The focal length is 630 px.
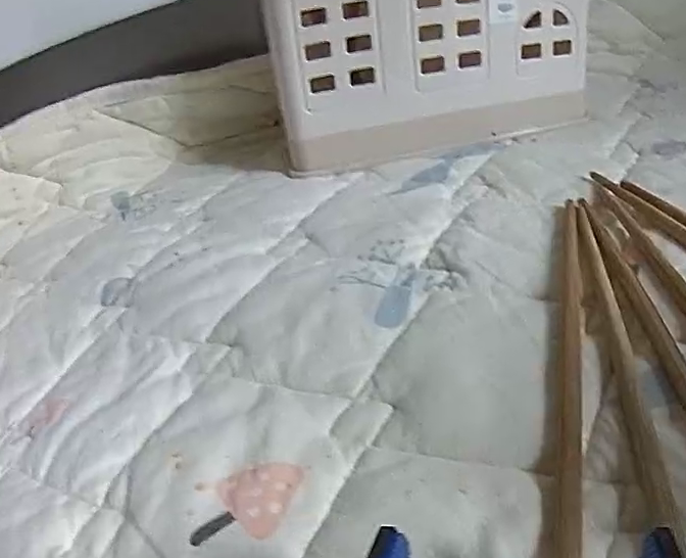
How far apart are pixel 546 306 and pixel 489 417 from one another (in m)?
0.059

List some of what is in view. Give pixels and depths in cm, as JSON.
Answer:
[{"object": "utensil holder", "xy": [428, 41], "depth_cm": 33.2}]

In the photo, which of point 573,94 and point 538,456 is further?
point 573,94

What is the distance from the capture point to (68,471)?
0.200 m

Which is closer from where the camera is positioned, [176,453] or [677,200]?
[176,453]

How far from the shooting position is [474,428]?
0.584ft

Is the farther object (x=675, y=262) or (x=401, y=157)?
(x=401, y=157)

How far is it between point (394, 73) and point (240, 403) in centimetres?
21.0

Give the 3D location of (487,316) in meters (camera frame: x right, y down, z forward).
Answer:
(0.052, 0.013, 0.221)

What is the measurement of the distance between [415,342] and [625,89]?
1.055 ft

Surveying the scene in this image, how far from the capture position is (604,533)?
0.453ft

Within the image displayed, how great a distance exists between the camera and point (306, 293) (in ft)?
0.843

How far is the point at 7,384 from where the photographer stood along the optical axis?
0.256 m

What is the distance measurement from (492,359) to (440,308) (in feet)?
0.116

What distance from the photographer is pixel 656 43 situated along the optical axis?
0.466m

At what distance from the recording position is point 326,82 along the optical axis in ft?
1.110

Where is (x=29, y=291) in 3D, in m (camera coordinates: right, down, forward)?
(-0.181, 0.000, 0.327)

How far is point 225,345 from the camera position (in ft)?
0.783
